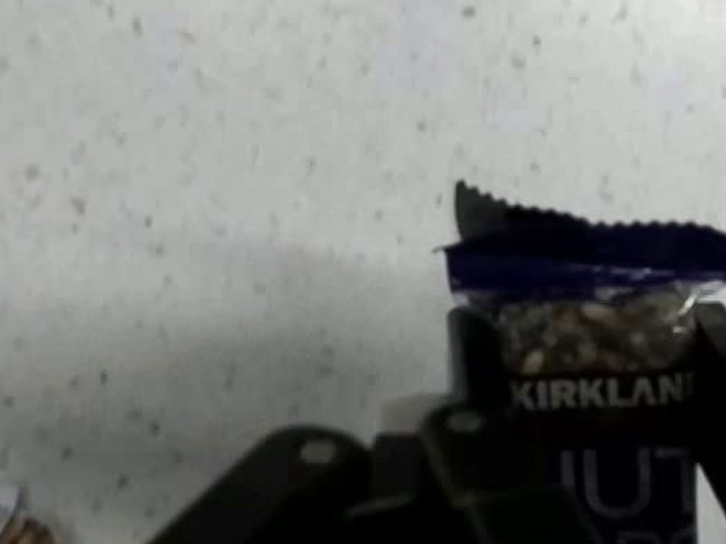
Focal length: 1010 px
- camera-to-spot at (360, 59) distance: 223 mm
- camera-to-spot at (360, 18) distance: 222 mm
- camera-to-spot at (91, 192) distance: 225 mm
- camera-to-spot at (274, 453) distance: 122 mm
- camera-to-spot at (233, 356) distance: 230 mm
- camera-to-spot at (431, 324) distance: 231 mm
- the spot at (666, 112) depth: 228 mm
